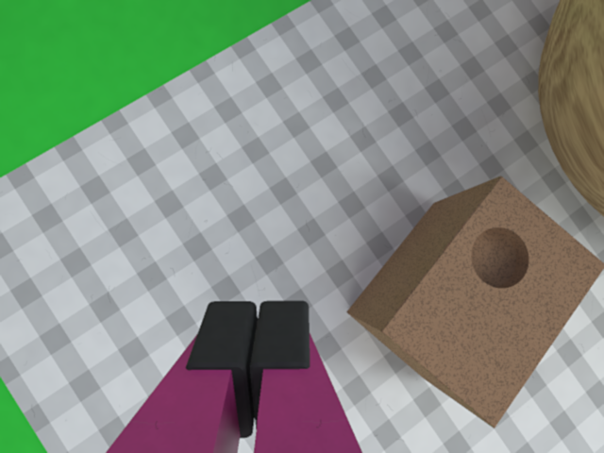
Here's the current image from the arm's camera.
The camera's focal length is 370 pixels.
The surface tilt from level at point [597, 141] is 75°.
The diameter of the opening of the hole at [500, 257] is 24 millimetres.
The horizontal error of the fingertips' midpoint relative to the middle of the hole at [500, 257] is 96 millimetres.
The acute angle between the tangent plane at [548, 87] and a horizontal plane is 66°.
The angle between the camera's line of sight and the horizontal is 82°.
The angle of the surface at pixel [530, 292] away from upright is 90°.
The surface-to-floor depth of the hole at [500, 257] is 8 millimetres.
